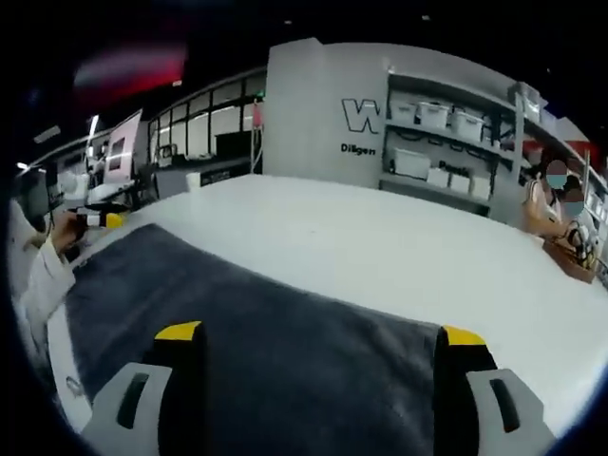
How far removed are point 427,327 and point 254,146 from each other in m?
2.913

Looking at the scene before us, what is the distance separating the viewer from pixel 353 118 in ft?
7.400

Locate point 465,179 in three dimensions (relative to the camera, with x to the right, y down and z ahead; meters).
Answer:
(1.686, -0.645, 1.720)

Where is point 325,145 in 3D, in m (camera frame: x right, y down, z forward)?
(0.140, -1.238, 2.542)

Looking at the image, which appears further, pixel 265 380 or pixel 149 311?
pixel 149 311

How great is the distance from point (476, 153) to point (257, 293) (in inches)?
111.69

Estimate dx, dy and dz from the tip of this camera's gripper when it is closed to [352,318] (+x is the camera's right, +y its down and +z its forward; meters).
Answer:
(0.035, 0.045, 0.101)

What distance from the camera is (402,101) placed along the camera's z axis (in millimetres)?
1894

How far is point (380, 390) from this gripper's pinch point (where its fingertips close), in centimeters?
10.3

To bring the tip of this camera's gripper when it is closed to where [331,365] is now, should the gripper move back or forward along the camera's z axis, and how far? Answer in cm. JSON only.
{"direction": "forward", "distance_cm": 4.2}

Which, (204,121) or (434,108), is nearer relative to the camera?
(434,108)

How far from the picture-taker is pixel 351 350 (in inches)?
7.36

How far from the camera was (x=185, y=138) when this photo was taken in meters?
4.030

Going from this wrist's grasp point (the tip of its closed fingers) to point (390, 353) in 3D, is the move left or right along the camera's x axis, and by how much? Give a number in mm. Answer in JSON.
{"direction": "right", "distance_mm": 70}

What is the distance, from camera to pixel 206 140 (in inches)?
150.11

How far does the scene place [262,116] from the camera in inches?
95.08

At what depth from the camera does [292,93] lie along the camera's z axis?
7.484 feet

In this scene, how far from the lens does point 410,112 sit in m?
1.609

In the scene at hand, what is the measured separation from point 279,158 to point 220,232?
2.640m

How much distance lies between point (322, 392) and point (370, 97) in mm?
2800

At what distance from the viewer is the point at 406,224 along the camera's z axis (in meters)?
0.542

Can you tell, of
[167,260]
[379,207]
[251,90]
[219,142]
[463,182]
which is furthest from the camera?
[219,142]

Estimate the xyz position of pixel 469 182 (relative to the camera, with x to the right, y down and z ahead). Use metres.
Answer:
(1.769, -0.617, 1.743)

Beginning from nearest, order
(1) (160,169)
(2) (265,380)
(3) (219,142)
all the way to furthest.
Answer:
(2) (265,380) → (1) (160,169) → (3) (219,142)

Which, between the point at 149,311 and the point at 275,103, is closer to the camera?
the point at 149,311

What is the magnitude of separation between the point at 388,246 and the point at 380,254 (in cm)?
4.6

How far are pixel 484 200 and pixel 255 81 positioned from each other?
415.5cm
